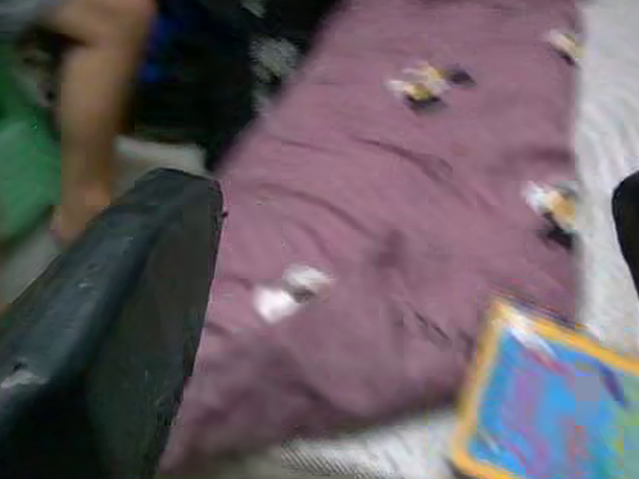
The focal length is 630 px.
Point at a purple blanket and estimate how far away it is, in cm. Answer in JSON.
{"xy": [390, 262], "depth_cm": 58.2}
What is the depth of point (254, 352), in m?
0.477
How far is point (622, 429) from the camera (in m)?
0.491
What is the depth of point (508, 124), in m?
0.869
